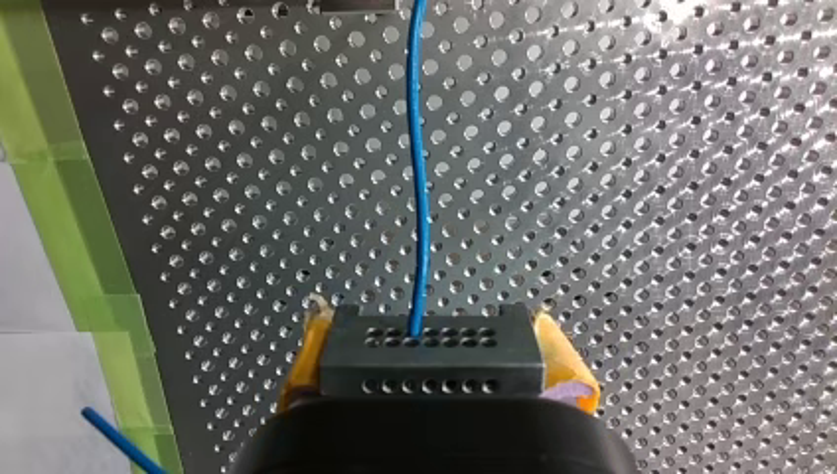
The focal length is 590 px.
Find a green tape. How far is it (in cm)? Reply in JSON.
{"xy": [44, 147], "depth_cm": 36.6}
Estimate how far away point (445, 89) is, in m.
0.35
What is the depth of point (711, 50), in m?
0.34
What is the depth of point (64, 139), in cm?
36.3
